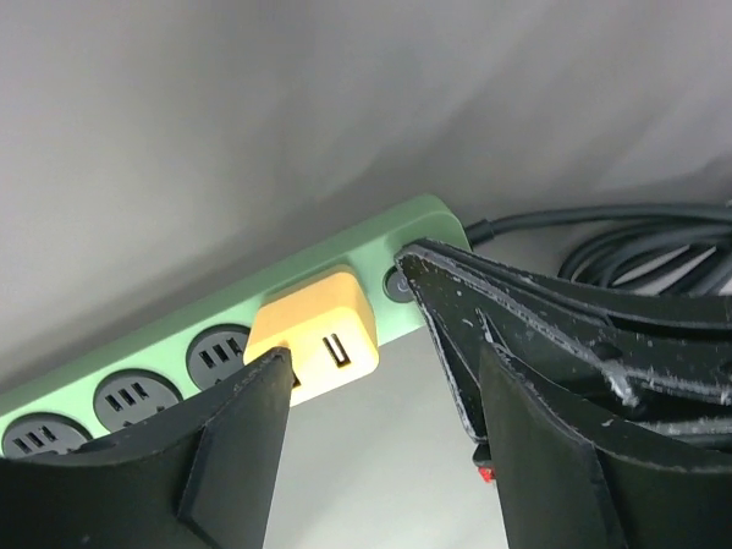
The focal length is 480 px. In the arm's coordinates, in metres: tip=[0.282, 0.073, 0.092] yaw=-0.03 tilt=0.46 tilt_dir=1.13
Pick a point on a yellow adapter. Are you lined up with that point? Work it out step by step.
Yellow adapter: pixel (320, 318)
Where the gripper would land: (378, 341)
Gap right in the picture ≈ -0.017 m
Gap up in the picture ≈ 0.009 m
Picture right, in the arm's axes = (cos(yaw), sin(yaw)) = (cos(-0.03), sin(-0.03)) = (1.000, -0.030)
Picture up, in the arm's axes = (-sin(yaw), cos(yaw)) = (0.030, 1.000)
Move = gap right * picture right + gap up * picture up = -0.017 * (1.000, -0.030) + 0.009 * (0.030, 1.000) = (-0.017, 0.010) m
New position = tip + move = (0.282, 0.073) + (-0.017, 0.010) = (0.265, 0.083) m
Distance to move = sqrt((-0.017)^2 + 0.010^2) = 0.01972 m
Lined up (within 0.02 m)? 0.01972 < 0.02, so yes
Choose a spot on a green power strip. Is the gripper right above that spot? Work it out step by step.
Green power strip: pixel (155, 349)
Where the gripper would land: (378, 341)
Gap right in the picture ≈ -0.083 m
Gap up in the picture ≈ -0.021 m
Picture right, in the arm's axes = (cos(yaw), sin(yaw)) = (cos(-0.03), sin(-0.03)) = (1.000, -0.030)
Picture up, in the arm's axes = (-sin(yaw), cos(yaw)) = (0.030, 1.000)
Move = gap right * picture right + gap up * picture up = -0.083 * (1.000, -0.030) + (-0.021) * (0.030, 1.000) = (-0.084, -0.019) m
New position = tip + move = (0.282, 0.073) + (-0.084, -0.019) = (0.198, 0.054) m
Distance to move = sqrt((-0.084)^2 + (-0.019)^2) = 0.086 m
Lined up (within 0.02 m)? 0.086 >= 0.02, so no
